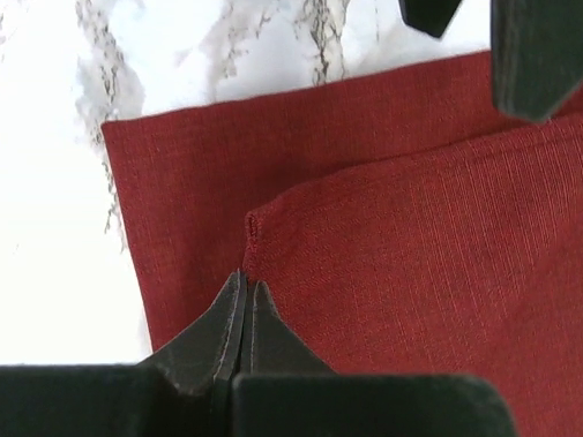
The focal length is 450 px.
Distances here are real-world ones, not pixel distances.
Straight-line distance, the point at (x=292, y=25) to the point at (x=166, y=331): 14.5 centimetres.
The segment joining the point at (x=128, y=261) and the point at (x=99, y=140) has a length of 5.3 centimetres.
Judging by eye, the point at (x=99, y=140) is 18.8 centimetres from the camera.
